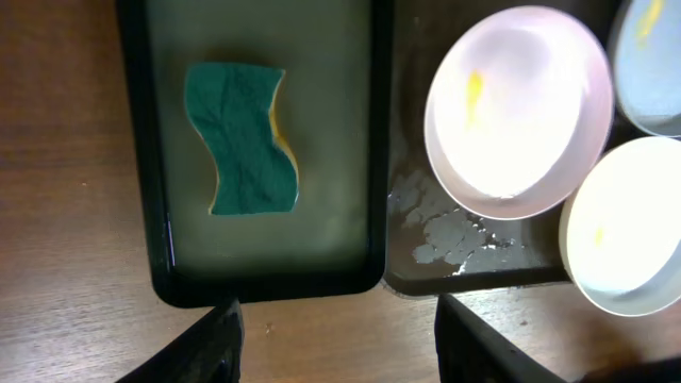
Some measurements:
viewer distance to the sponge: 0.264 meters
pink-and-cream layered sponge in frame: 0
